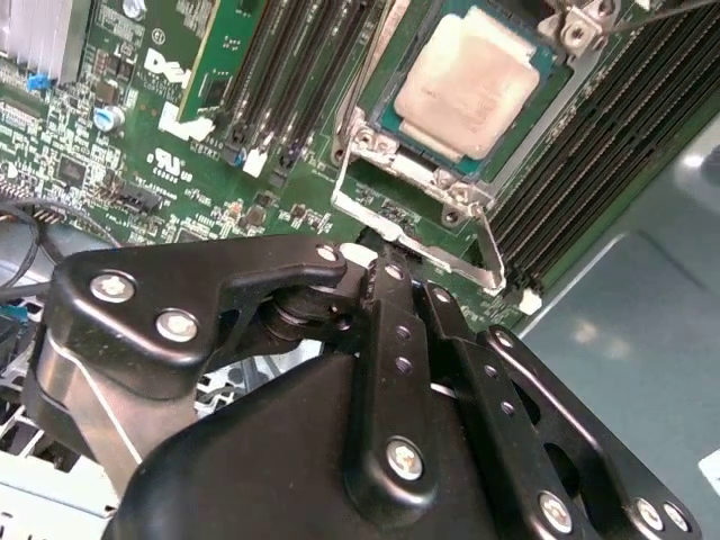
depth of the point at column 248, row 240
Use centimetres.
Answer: About 10.3cm
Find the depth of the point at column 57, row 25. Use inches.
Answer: About 6.2in
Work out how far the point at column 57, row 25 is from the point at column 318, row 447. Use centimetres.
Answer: About 17.9cm
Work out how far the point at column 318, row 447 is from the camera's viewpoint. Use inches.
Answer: About 2.6in
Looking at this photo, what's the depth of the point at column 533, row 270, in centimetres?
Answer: About 20.6cm
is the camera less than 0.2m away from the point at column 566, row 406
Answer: Yes
